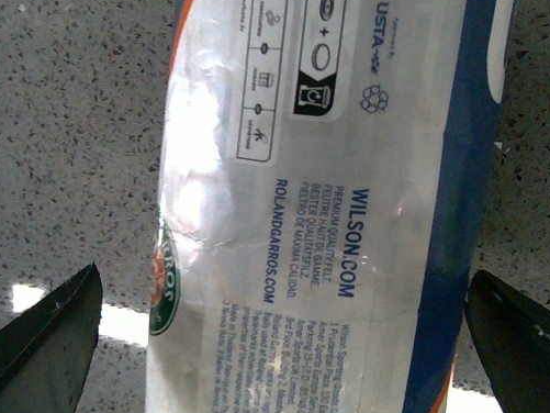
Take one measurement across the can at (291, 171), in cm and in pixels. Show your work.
Real size ≈ 6.3 cm
Edges: (161, 159), (484, 190)
Size in pixels = sqrt((484 - 161)^2 + (190 - 159)^2) = 324 px
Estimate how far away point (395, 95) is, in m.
0.072
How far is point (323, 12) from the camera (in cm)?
7.1
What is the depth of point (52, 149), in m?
0.175
